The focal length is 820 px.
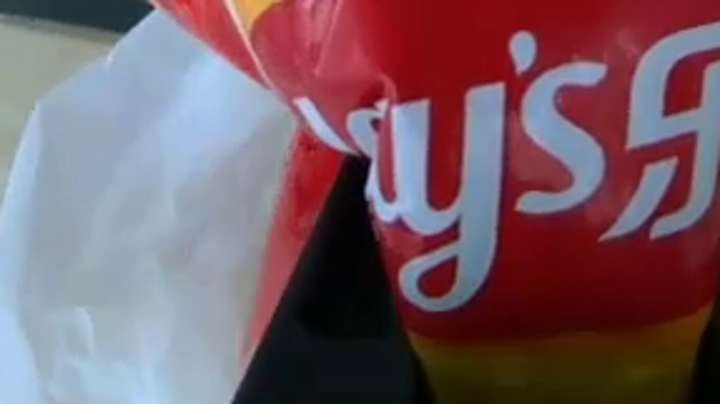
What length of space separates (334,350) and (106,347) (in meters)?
0.136

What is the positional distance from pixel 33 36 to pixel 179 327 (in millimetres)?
411

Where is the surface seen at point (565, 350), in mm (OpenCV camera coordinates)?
(19, 14, 77)

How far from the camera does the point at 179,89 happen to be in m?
0.230

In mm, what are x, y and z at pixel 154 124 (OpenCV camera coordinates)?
(-54, -21, 229)

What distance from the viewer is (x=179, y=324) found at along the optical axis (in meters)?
0.209

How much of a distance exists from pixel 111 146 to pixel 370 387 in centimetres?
16.5

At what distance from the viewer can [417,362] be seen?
0.262 feet

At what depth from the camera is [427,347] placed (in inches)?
3.13

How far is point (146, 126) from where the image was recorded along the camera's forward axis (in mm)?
229

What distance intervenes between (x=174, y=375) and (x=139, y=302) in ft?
0.067

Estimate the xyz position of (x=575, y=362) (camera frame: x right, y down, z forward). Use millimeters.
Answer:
(21, 15, 78)

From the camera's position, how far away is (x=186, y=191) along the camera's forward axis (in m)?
0.224

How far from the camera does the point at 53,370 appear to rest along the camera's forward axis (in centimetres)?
19.6

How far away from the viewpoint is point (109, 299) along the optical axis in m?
0.209

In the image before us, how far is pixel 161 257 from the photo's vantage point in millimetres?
216
